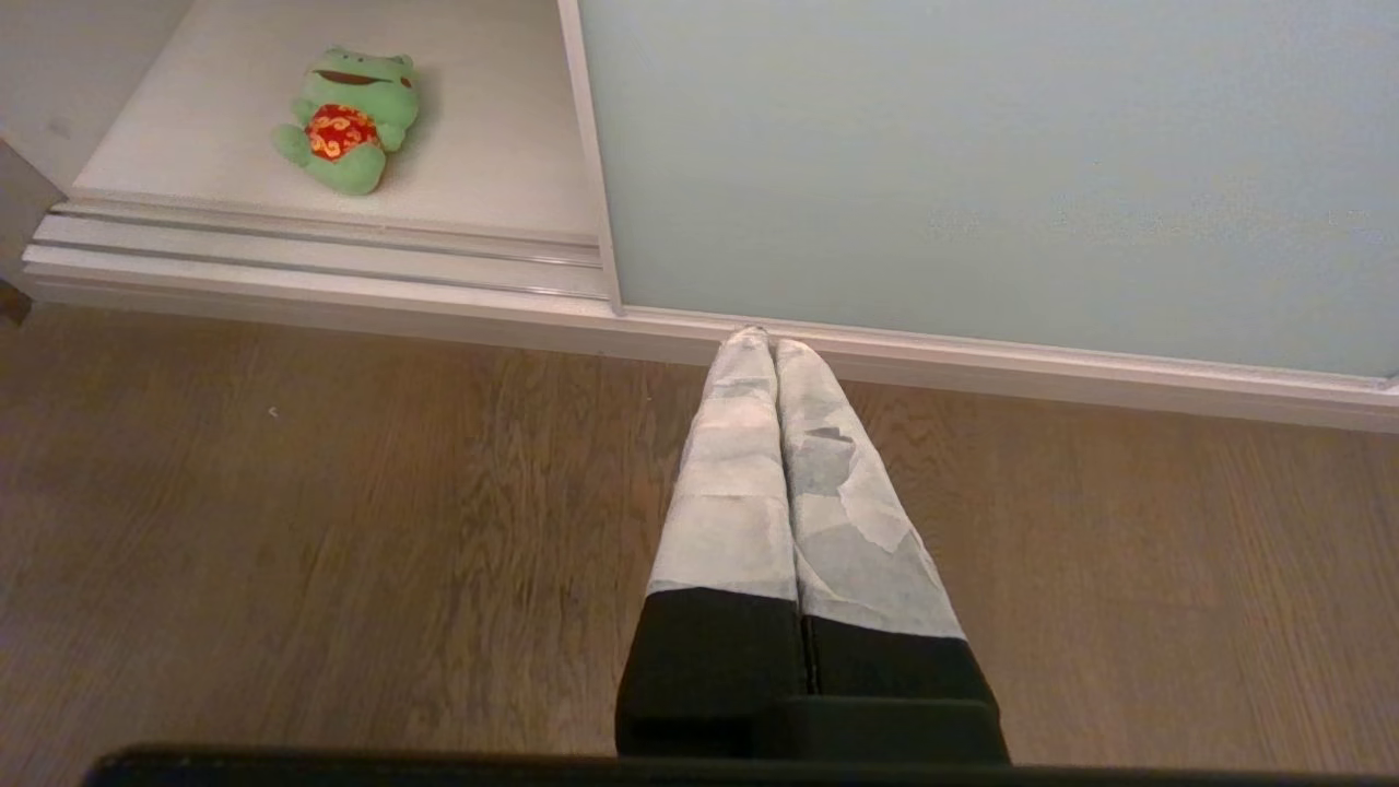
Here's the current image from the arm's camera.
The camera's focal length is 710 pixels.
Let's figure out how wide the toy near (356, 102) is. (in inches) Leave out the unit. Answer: 4.5
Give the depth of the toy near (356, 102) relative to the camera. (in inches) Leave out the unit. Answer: 29.0
